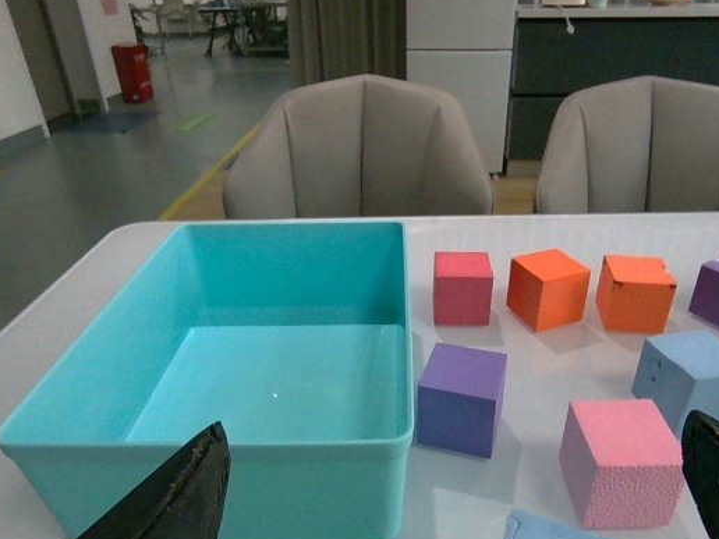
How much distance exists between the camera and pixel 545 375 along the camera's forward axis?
507mm

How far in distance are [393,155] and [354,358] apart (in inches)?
23.30

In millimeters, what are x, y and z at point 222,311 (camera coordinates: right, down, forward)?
(-152, 47, 625)

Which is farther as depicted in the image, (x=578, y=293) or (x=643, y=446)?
(x=578, y=293)

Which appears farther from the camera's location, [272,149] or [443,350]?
[272,149]

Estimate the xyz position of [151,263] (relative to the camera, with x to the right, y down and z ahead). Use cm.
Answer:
(-19.1, -0.5, 52.2)

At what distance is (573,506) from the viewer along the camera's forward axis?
373 mm

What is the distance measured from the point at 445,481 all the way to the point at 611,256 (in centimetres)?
32.0

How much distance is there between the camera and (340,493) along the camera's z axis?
321 millimetres

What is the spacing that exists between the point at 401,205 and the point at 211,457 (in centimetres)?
98.4

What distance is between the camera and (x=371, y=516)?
33.3 cm

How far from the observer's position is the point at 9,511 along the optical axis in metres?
0.401

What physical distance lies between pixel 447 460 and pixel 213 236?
33.6 cm

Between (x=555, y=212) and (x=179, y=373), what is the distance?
0.699m

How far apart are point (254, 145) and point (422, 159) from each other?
0.306 metres

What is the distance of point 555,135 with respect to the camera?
1025 millimetres

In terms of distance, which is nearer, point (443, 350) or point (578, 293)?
point (443, 350)

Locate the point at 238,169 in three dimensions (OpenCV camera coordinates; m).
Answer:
(-0.213, -0.178, 1.015)

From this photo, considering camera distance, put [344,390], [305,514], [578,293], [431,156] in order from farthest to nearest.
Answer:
[431,156]
[578,293]
[344,390]
[305,514]

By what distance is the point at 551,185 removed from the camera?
3.155ft

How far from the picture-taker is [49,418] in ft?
1.180

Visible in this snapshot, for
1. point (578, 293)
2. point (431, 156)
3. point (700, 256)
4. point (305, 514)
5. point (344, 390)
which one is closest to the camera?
point (305, 514)

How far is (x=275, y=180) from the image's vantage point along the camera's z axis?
3.418 ft
